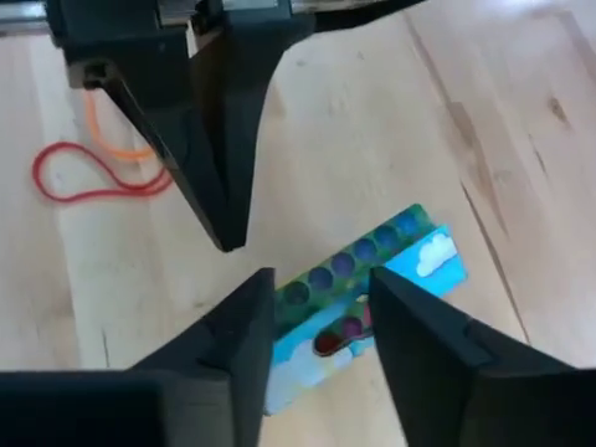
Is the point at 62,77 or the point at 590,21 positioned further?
the point at 590,21

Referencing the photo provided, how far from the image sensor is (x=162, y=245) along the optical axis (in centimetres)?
21.0

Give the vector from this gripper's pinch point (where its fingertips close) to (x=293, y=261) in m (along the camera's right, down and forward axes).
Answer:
(-0.011, 0.002, 0.106)

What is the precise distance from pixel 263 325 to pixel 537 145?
239 millimetres

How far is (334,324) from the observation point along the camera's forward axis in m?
0.112

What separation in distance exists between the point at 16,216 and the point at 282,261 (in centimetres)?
14.0

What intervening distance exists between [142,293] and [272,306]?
13.2cm

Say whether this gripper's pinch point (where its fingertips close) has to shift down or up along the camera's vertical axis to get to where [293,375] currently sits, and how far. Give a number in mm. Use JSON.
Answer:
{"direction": "down", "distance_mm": 24}

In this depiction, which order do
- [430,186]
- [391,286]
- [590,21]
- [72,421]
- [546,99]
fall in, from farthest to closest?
[590,21], [546,99], [430,186], [391,286], [72,421]

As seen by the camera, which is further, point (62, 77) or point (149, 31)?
point (62, 77)

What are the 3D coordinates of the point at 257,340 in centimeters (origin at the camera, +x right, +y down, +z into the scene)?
(-0.8, 2.2, 7.6)

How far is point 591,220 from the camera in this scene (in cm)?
24.1

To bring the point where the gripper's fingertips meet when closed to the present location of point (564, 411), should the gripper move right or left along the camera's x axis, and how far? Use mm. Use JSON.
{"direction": "right", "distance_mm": 20}

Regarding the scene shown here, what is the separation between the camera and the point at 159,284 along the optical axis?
0.204m

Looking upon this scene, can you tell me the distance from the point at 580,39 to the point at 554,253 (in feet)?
0.516

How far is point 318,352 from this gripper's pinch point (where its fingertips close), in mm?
18

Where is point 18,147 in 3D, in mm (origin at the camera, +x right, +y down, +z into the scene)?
(-152, -41, 215)

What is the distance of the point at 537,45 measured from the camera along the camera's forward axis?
272mm

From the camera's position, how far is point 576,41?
27.6 cm

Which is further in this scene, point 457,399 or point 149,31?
point 149,31

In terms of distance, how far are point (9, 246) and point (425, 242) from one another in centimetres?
20.2

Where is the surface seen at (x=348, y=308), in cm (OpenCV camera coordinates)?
(1.4, 2.3, 11.2)

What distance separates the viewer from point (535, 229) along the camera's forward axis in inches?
9.28

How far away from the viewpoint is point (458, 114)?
0.821 ft

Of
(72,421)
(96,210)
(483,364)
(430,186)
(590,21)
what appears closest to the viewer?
(72,421)

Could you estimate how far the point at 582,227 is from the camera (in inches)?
9.42

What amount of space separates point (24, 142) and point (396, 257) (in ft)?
0.694
